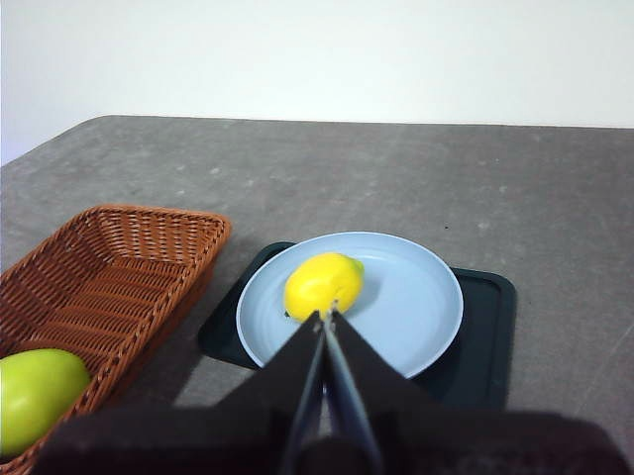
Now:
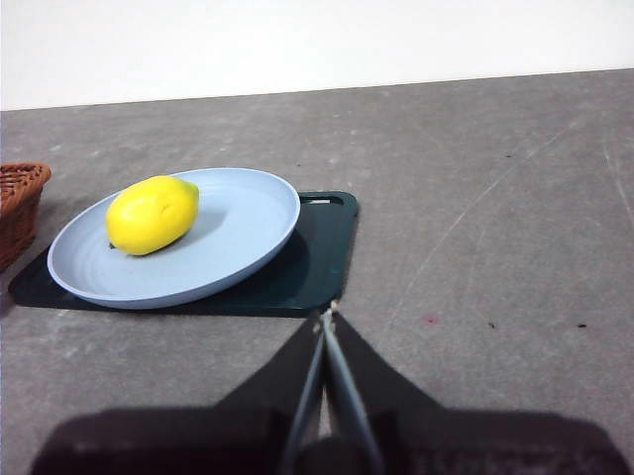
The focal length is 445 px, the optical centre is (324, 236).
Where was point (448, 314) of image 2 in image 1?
hidden
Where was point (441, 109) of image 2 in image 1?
[602, 169]
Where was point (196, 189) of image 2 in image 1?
[361, 266]
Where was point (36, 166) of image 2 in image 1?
[219, 221]
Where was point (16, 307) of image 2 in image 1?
[205, 357]
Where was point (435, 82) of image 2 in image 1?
[593, 128]
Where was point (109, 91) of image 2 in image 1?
[256, 109]
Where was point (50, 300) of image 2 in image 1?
[233, 355]
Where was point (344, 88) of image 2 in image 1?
[489, 125]
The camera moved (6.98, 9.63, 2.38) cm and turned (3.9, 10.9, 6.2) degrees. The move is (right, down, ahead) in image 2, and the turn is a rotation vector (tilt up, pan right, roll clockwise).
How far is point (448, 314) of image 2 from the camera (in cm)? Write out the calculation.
Same point in image 1: hidden, so can't triangulate
Estimated depth ~ 29.2 cm
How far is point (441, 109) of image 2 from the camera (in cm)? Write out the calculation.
Same point in image 1: (602, 169)
Lens distortion: small
Without the rotation = (602, 169) rotated by (-3.9, -10.9, -6.2) degrees = (488, 182)
Disparity in y = 182 - 109 = 73 px
Pixels from centre = 182 - 236 = -54 px
Depth = (focal length * move down - pixels from centre * move ahead) / disparity = (445 * 9.63 - (-54) * 2.38) / 73 = (4285.35 - (-128.52)) / 73 = 4413.87 / 73 = 60.5 cm
